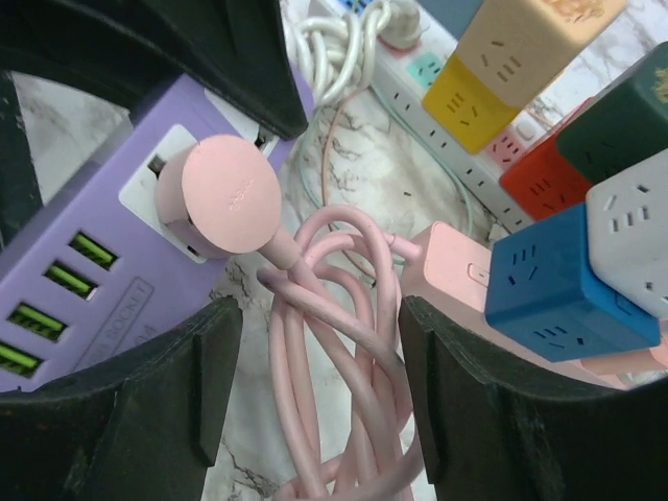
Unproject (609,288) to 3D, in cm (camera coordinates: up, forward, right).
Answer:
(-1.8, 19.9, 13.3)

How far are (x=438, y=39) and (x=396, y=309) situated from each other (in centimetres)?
28.0

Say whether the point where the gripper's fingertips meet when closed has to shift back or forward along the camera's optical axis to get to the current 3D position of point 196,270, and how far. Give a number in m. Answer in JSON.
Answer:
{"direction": "back", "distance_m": 0.020}

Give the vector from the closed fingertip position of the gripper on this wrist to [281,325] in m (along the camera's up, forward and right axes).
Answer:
(-0.007, 0.003, -0.014)

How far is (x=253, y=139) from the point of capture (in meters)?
0.15

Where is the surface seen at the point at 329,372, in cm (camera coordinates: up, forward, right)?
(-7.6, 26.2, -0.5)

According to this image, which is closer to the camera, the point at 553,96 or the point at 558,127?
the point at 558,127

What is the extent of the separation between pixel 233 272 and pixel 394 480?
172 mm

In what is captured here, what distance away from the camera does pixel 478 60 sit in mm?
244

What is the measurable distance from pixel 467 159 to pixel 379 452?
243 millimetres

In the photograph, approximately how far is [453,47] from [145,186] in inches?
12.21

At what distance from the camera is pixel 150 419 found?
0.255ft

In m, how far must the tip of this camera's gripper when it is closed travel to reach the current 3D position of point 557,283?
0.13

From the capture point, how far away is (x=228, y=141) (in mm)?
120

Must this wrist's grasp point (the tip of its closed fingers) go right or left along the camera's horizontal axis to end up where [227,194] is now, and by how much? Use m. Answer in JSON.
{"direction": "left", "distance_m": 0.025}

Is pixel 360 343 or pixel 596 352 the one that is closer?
pixel 360 343

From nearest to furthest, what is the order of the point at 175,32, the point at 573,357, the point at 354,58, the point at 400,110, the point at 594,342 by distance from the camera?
the point at 175,32 < the point at 594,342 < the point at 573,357 < the point at 354,58 < the point at 400,110

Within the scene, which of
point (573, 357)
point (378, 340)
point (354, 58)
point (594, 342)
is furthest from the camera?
point (354, 58)

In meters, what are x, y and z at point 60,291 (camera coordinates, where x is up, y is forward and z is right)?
(-0.010, 0.102, -0.070)

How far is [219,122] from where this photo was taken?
0.468ft

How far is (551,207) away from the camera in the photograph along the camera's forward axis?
28.5 centimetres

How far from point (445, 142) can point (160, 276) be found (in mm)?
263

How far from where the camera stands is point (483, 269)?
0.843 ft

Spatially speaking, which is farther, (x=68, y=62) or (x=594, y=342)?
(x=594, y=342)

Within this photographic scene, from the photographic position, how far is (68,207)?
0.10m

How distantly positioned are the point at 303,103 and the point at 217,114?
4.6 centimetres

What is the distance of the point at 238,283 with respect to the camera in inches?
10.49
